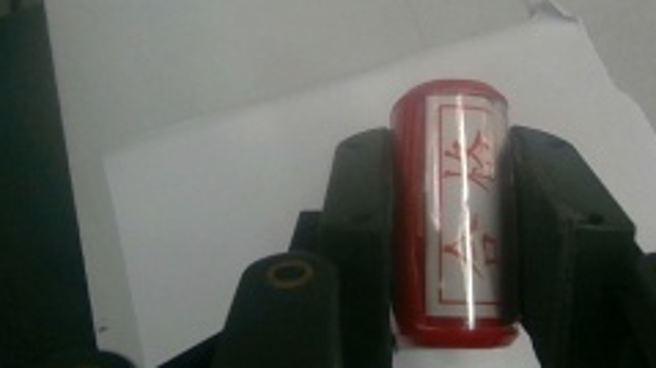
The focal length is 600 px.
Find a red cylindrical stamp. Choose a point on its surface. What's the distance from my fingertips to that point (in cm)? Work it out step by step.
Where the fingertips would meet: at (444, 179), depth ≈ 11.2 cm
Red cylindrical stamp: at (448, 119), depth ≈ 9.6 cm
Forward = object depth - fingertip depth = 9.6 - 11.2 = -1.6 cm
Right of the fingertips ≈ -0.1 cm
Down from the fingertips ≈ -1.1 cm
Distance = √(forward² + right² + down²) = √((-1.6)² + (-0.1)² + (-1.1)²) = 1.9 cm
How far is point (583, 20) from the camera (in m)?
0.184
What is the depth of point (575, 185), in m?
0.083
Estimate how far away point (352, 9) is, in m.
0.184
